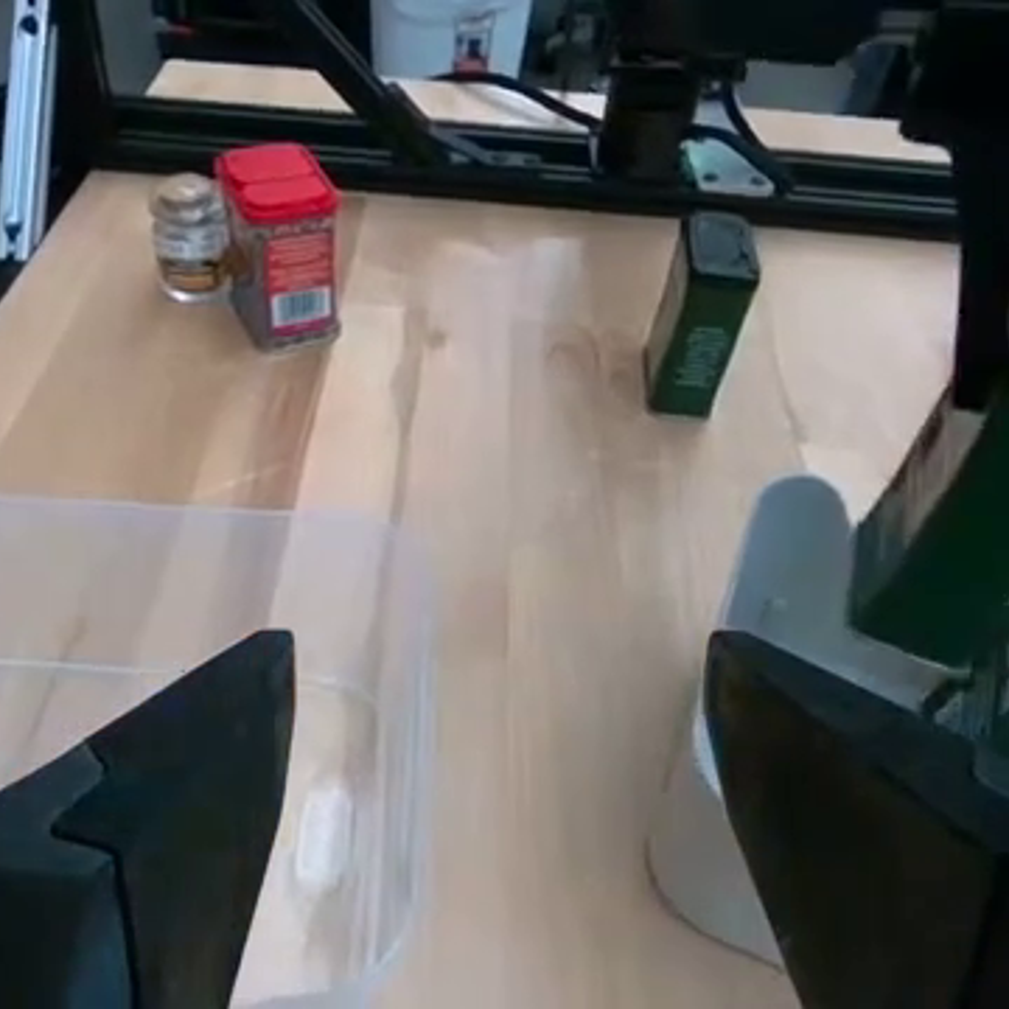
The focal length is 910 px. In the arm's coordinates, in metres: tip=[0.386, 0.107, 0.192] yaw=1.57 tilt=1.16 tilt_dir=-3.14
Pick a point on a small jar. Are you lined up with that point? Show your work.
Small jar: pixel (189, 211)
Spot straight below the gripper: below the image
Gap right in the image: about -0.129 m
Gap up in the image: about 0.372 m
Image right, in the arm's axes = (cos(yaw), sin(yaw)) = (cos(1.57), sin(1.57)) = (0.001, 1.000)
Image up, in the arm's axes = (-sin(yaw), cos(yaw)) = (-1.000, 0.001)
Move = gap right * image right + gap up * image up = -0.129 * (0.001, 1.000) + 0.372 * (-1.000, 0.001) = (-0.372, -0.129) m
Goal = tip + move = (0.386, 0.107) + (-0.372, -0.129) = (0.014, -0.022) m
Distance to move = sqrt((-0.372)^2 + (-0.129)^2) = 0.394 m
Lined up (within 0.02 m)? 0.394 >= 0.02, so no
